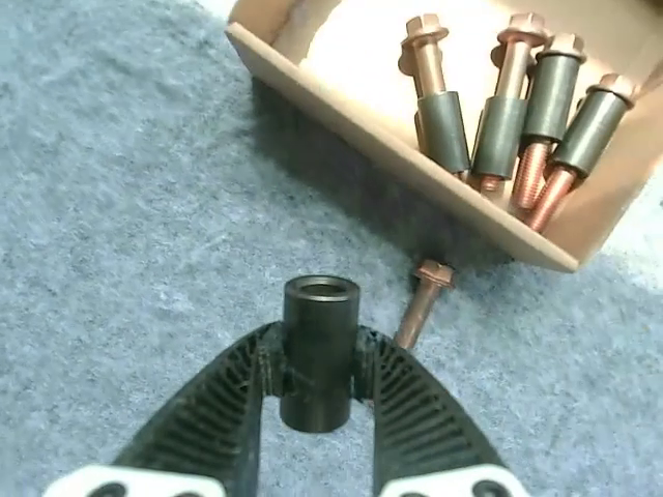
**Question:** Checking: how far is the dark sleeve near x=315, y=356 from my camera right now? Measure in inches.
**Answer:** The dark sleeve near x=315, y=356 sits about 4.3 in away.

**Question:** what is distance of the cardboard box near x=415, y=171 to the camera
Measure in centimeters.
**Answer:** Around 17.4 cm.

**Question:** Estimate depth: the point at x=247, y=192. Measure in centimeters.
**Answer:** The point at x=247, y=192 sits about 21.5 cm away.

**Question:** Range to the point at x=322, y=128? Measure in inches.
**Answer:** Close to 8.4 in.

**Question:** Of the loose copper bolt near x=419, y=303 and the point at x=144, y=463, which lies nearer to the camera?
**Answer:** The point at x=144, y=463 is closest.

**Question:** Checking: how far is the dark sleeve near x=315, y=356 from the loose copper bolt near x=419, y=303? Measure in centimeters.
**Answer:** Roughly 10.8 cm in a straight line.

